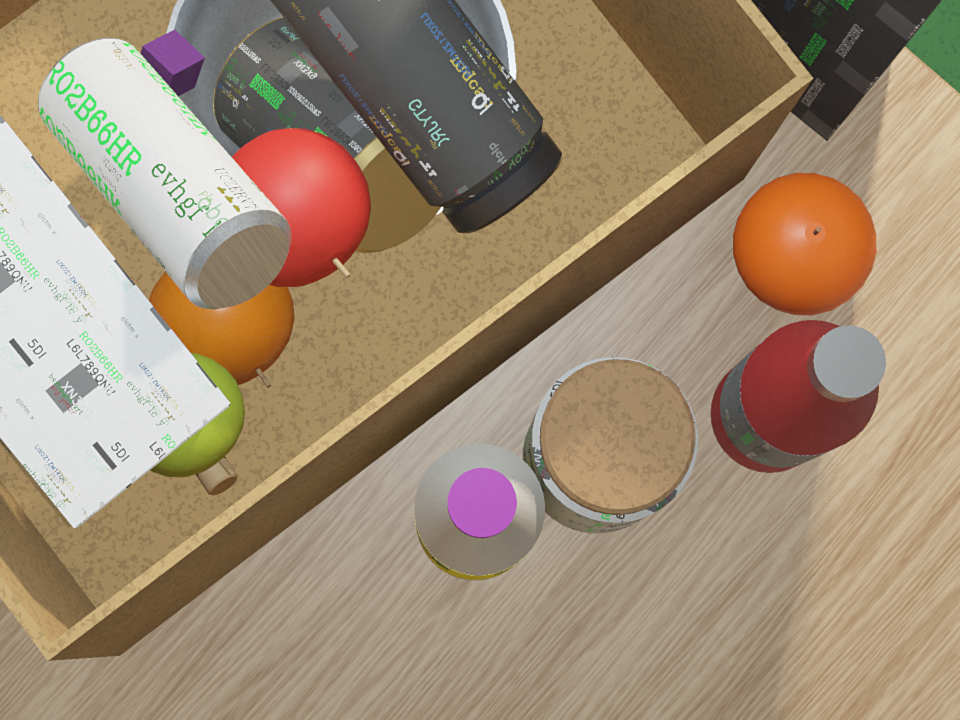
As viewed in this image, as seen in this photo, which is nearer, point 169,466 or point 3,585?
point 3,585

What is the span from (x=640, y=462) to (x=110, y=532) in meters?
0.292

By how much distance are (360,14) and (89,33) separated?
0.243 meters

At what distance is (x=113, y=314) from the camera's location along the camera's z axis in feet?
3.224

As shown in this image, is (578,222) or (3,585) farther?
(578,222)

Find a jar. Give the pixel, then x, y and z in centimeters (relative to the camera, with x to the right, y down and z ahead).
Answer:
[611, 444], at (5.9, 3.8, 103.6)

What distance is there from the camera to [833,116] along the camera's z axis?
1.158 m

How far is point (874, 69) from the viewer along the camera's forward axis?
1057 millimetres

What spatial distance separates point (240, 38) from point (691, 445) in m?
0.333

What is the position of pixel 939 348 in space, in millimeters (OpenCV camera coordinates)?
(236, -6, 1190)

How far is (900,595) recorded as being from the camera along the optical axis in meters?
1.175

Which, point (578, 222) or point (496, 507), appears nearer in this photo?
point (496, 507)

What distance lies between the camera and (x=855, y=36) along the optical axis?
1.038 m

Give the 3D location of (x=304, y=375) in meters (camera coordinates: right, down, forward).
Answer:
(-0.089, 0.008, 1.179)

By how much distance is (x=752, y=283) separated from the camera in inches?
45.29

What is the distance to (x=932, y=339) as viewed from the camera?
3.905 ft

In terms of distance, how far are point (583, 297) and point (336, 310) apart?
12.7 cm

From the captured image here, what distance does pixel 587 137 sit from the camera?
3.924 ft

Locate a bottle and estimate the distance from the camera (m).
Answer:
(478, 511), 1.000 m
